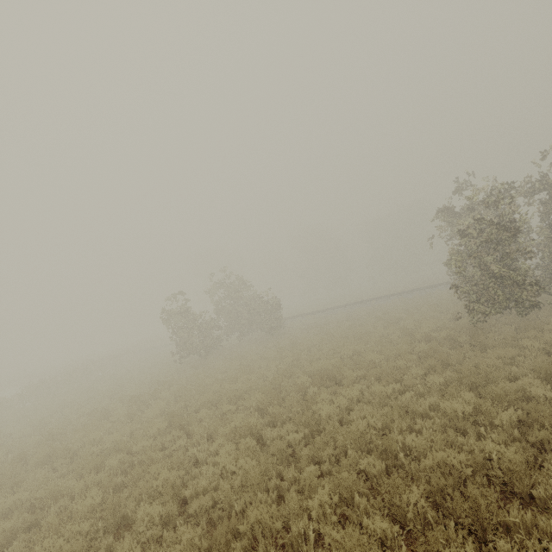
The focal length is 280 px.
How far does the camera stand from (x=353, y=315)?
25.7 metres

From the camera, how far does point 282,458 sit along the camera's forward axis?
21.5 feet

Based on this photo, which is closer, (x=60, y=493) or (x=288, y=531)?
(x=288, y=531)

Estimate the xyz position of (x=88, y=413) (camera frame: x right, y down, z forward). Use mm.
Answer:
(-9553, 7005, 14055)

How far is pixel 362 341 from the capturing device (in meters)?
15.5

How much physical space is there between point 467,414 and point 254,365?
11388 mm

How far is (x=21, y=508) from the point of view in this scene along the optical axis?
23.2 ft

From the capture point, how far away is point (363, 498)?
4.54 meters

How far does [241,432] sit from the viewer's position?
776 cm

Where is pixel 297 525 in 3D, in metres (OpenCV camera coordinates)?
(0.34, 4.01, 4.43)

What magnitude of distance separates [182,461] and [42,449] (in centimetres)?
598

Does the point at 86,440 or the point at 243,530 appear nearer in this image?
the point at 243,530

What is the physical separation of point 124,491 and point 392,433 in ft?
20.1

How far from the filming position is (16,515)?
20.5ft

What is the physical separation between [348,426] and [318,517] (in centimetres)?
247

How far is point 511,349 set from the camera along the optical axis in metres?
9.23

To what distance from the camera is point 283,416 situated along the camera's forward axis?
27.7 ft

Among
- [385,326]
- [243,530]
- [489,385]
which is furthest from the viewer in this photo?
[385,326]

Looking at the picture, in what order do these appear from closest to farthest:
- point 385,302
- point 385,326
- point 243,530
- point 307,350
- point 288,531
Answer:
point 243,530, point 288,531, point 307,350, point 385,326, point 385,302

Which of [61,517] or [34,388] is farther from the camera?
[34,388]

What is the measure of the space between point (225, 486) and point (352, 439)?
2922 millimetres

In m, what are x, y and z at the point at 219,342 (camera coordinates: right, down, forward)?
(-4.64, 5.49, 22.67)
